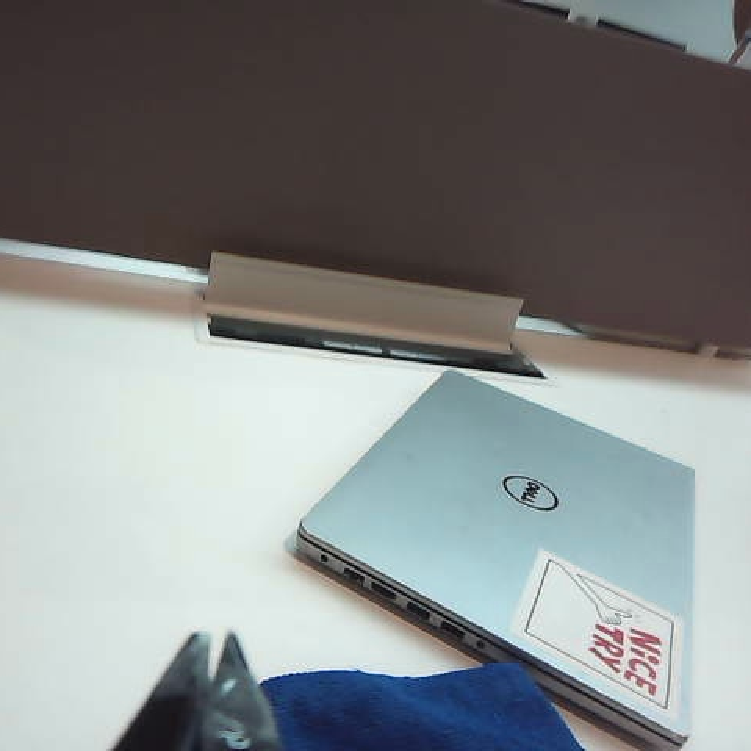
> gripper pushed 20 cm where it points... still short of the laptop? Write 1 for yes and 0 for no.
1
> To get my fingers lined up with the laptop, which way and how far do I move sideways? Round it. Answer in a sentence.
It's 16 cm to the right.
